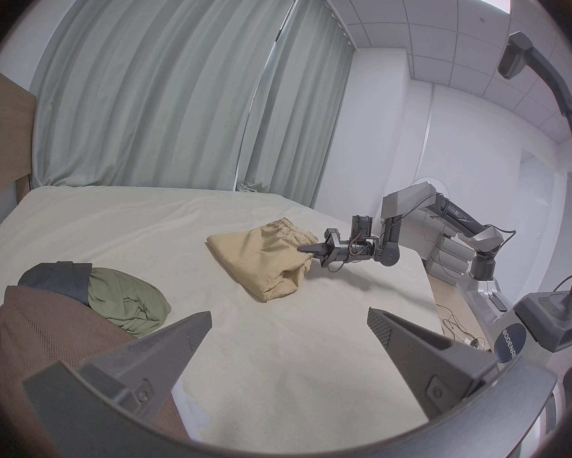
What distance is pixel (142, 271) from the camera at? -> The camera is 25.7 centimeters from pixel (142, 271).
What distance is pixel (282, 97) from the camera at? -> The camera is 127.0 centimeters from pixel (282, 97).
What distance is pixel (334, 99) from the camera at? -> The camera is 182.1 centimeters from pixel (334, 99).
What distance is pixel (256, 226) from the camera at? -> The camera is 66.9 centimeters from pixel (256, 226).
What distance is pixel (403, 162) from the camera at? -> The camera is 217.3 centimeters from pixel (403, 162).
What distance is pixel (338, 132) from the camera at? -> The camera is 206.1 centimeters from pixel (338, 132).
